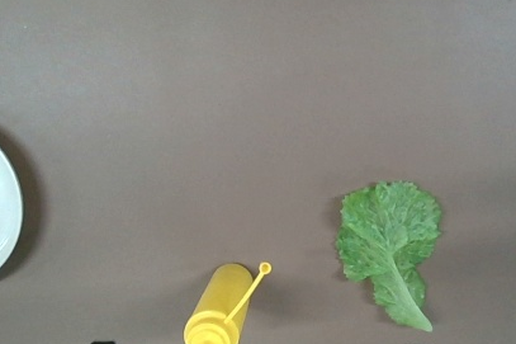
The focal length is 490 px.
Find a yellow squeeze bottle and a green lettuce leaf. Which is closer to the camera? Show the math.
Yellow squeeze bottle: pixel (219, 315), depth ~ 42.2 cm
Green lettuce leaf: pixel (389, 241), depth ~ 52.9 cm
Depths: 42.2 < 52.9
Closer to the camera: yellow squeeze bottle
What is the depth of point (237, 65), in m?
0.523
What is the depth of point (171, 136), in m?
0.533
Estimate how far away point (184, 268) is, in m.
0.555
